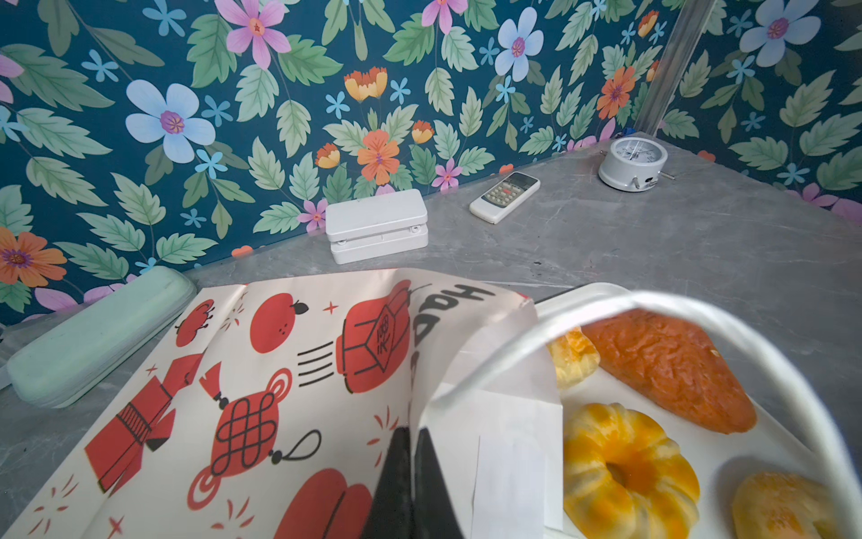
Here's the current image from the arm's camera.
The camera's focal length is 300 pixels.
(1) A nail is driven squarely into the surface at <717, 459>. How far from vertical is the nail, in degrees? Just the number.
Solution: 1
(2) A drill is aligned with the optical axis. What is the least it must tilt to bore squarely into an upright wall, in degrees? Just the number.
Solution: 45
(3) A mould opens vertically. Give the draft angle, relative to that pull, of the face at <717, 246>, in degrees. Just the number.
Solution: 90
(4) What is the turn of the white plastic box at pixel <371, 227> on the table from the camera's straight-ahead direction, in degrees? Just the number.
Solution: 78
